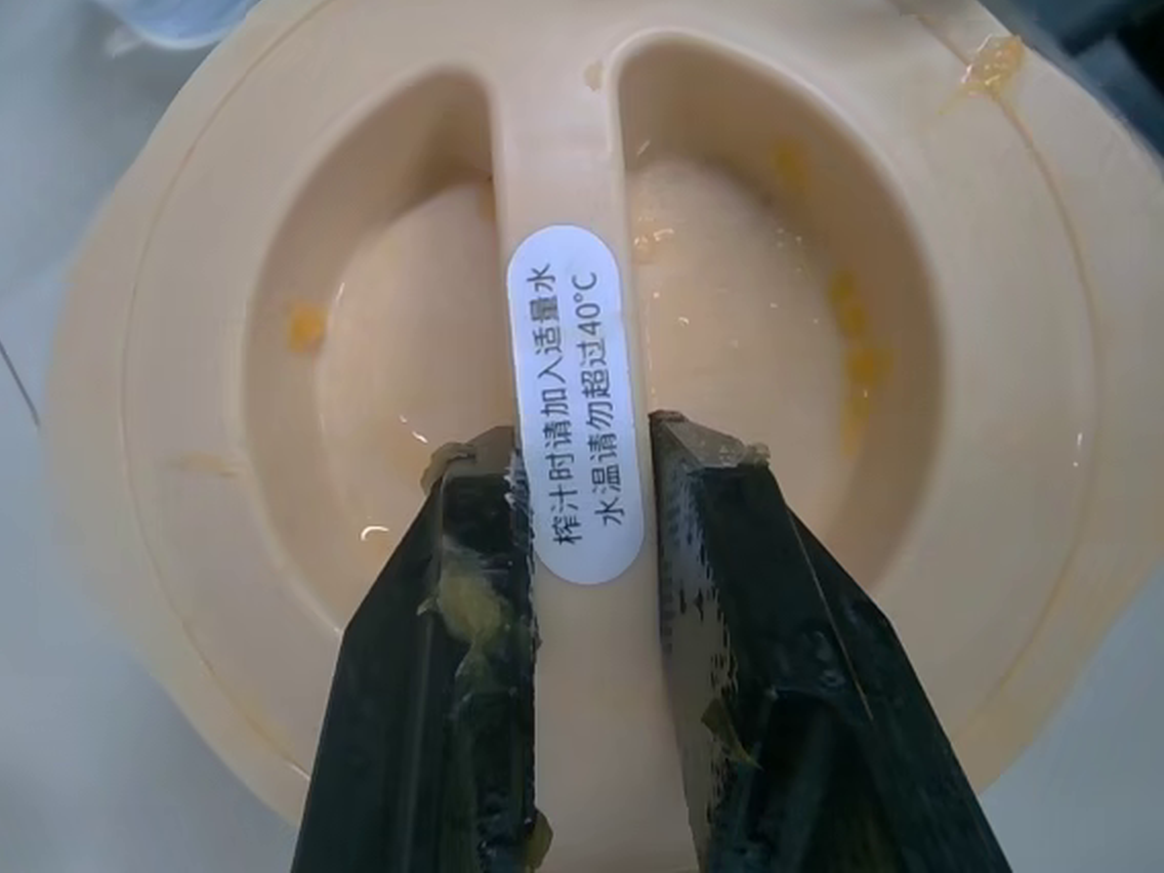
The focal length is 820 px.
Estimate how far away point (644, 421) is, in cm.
9.4
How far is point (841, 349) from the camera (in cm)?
11.8
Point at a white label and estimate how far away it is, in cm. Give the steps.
Pixel: (564, 287)
Opposite edges: (559, 225), (592, 583)
Apparent span = sqrt((592 - 559)**2 + (583 - 225)**2) = 360 px
Actual span ~ 4.3 cm
Depth = focal length * actual span / apparent span = 820 * 4.3 / 360 = 9.8 cm
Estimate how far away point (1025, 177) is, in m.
0.105
